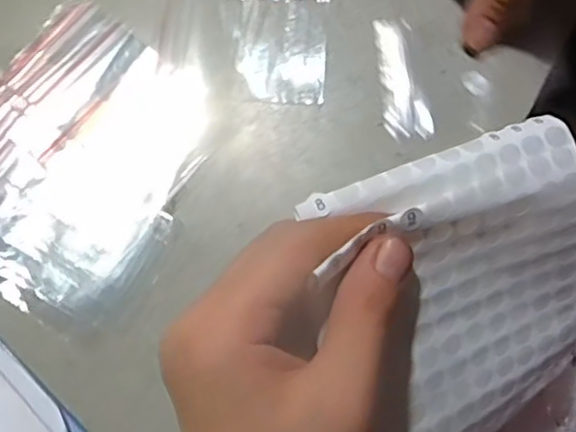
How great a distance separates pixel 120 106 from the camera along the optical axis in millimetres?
315

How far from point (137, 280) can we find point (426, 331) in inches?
5.12

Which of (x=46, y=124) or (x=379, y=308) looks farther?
(x=46, y=124)

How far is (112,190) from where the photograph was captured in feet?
1.006

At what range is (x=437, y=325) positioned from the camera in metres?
0.271

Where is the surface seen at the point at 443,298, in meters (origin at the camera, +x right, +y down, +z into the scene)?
(0.064, 0.033, 0.268)

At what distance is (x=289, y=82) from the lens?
12.22 inches

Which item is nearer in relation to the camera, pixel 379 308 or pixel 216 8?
pixel 379 308

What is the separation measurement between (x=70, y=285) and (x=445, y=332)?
0.550 ft

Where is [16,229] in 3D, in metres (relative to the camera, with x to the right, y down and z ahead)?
(-0.127, 0.006, 0.304)

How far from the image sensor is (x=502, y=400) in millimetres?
299

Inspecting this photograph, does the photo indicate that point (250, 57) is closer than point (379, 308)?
No

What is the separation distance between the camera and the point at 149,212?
0.998ft

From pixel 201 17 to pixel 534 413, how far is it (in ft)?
0.965

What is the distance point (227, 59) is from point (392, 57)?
0.082 meters

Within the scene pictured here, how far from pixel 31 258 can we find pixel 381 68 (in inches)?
7.38

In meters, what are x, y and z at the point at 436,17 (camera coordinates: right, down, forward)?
(0.073, -0.098, 0.308)

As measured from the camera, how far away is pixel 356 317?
221 mm

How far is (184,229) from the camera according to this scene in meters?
0.302

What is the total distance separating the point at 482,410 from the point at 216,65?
8.03 inches

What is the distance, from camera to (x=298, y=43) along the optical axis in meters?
0.315
